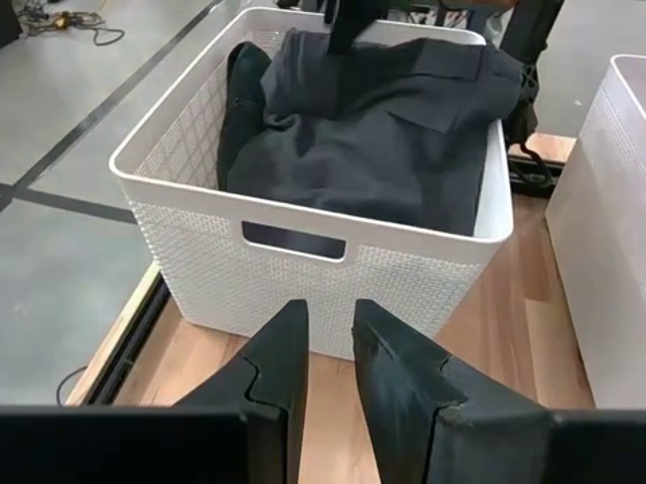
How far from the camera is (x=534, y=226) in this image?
0.637m

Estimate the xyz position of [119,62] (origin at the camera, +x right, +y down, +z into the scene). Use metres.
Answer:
(-1.352, -1.191, 2.797)

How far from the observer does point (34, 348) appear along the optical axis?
1383mm

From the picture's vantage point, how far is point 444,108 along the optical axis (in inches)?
17.75

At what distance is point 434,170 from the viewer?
44.9cm

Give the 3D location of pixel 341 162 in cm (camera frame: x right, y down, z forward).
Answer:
(1.8, -8.1, 44.3)

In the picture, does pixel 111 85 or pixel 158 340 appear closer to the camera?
pixel 158 340

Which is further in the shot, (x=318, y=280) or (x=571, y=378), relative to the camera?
(x=571, y=378)

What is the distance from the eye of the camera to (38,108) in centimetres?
238.4

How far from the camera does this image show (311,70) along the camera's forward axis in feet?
1.565

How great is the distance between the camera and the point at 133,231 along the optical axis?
177.7 centimetres

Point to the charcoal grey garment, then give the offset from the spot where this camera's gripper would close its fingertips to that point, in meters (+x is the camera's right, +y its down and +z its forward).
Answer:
(385,121), offset (0.063, -0.149, 0.364)

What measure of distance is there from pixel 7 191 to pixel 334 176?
81.56 inches

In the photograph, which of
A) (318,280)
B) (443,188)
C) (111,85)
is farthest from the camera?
(111,85)

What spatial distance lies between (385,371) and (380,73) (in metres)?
0.451

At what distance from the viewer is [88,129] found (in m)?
2.270

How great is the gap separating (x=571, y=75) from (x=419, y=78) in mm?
2905

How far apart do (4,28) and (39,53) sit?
32.5cm
